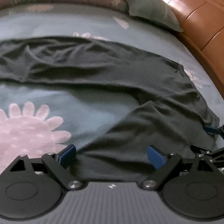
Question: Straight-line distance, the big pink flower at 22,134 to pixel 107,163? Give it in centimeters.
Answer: 12.3

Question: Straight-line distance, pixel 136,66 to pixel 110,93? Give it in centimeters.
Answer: 12.7

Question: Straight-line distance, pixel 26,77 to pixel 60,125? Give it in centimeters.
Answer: 11.4

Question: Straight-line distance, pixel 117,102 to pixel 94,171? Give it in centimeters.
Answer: 12.7

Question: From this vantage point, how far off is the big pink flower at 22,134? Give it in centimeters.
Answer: 14.2

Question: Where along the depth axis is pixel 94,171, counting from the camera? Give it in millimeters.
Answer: 144

